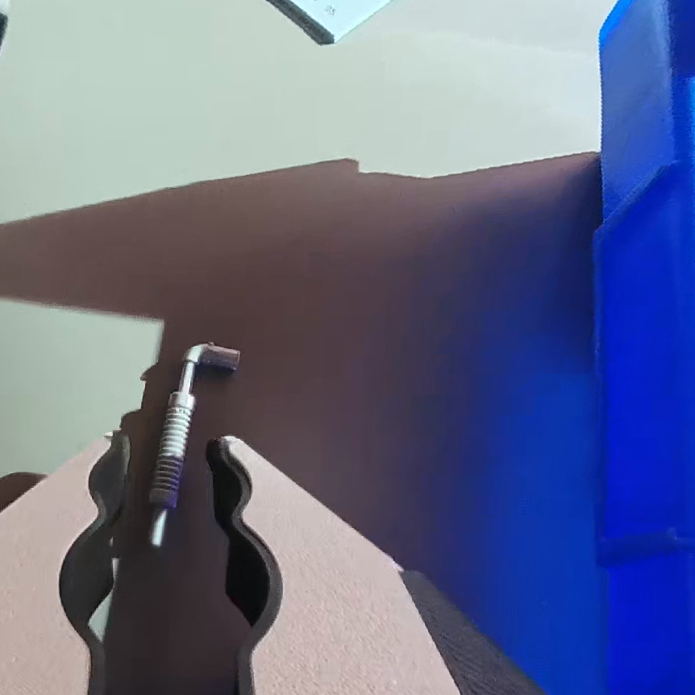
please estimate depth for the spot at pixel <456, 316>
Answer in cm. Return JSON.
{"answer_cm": 19.5}

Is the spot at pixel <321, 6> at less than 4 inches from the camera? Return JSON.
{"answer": false}

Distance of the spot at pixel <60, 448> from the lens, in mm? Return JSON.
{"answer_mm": 149}

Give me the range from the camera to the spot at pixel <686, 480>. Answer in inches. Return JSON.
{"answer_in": 5.2}

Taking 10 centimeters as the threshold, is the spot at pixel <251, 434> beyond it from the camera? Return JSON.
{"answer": true}

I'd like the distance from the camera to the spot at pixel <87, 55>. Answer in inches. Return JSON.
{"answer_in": 8.2}

